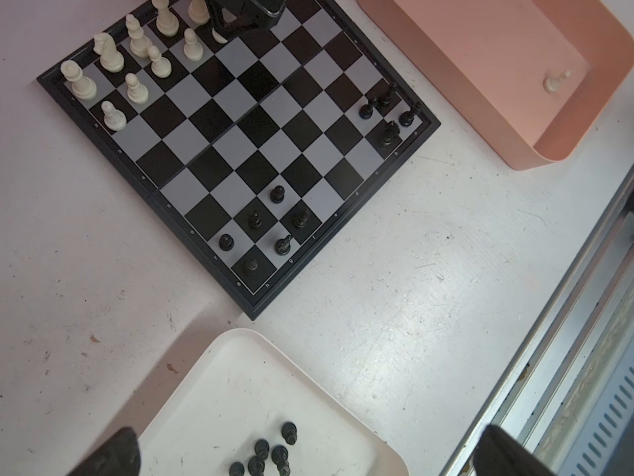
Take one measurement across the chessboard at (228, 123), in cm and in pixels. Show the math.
True span ≈ 24.4 cm
Opposite edges: (145, 199), (347, 17)
Apparent span = sqrt((347 - 145)^2 + (199 - 17)^2) = 272 px
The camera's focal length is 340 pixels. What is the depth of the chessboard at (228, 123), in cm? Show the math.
Depth = focal length * true span / apparent span = 340 * 24.4 / 272 = 30.5 cm
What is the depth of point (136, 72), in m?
0.288
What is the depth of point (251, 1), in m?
0.195
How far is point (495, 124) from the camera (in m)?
0.336
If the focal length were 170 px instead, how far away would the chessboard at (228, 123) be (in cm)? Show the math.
Depth = focal length * true span / apparent span = 170 * 24.4 / 272 = 15.2 cm
